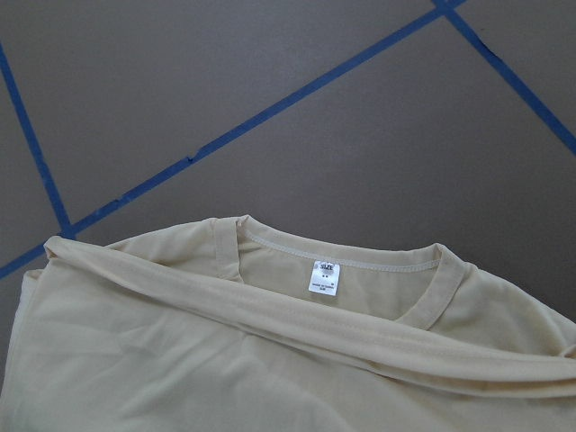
So how far away from us is the small white neck label seen at <325, 276> in this picture? In m, please.
0.320 m

Jaw opening for the small white neck label seen at <325, 276>? In m, please.
0.020 m

